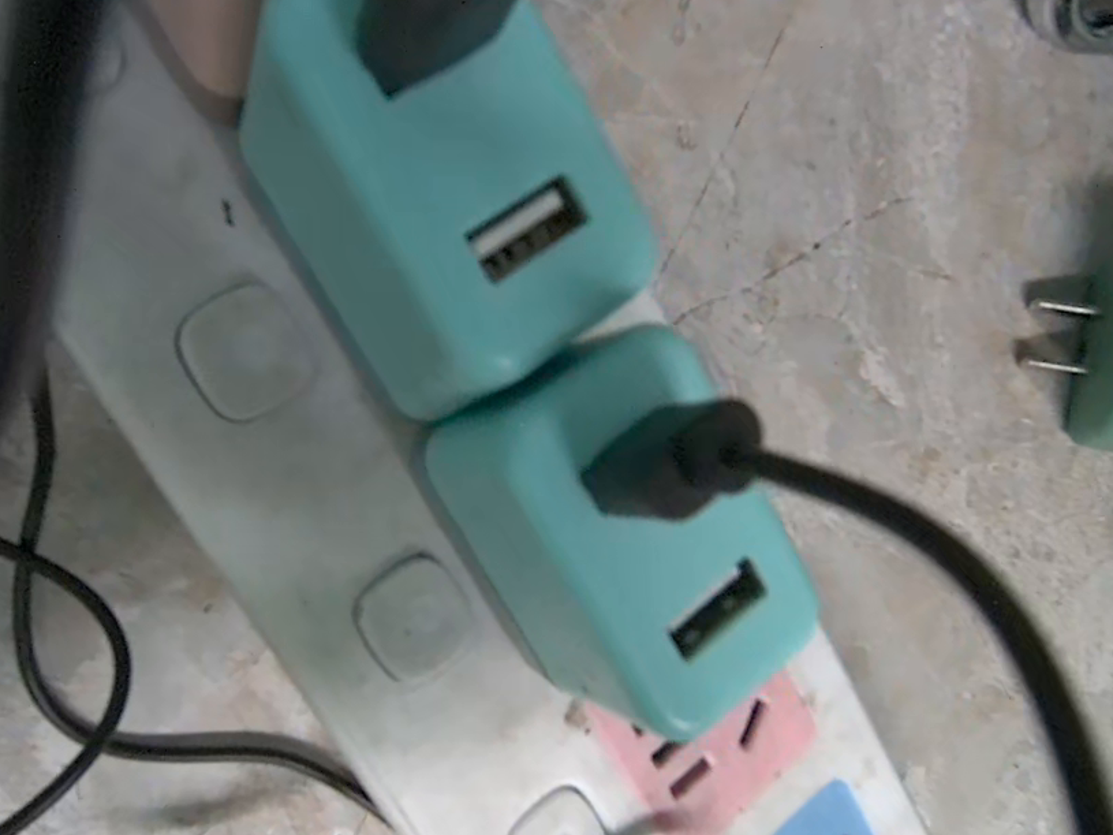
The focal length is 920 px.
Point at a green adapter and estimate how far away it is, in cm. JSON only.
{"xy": [663, 615], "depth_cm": 10.0}
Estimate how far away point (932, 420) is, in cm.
20.7
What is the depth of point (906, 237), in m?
0.201
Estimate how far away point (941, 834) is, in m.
0.214
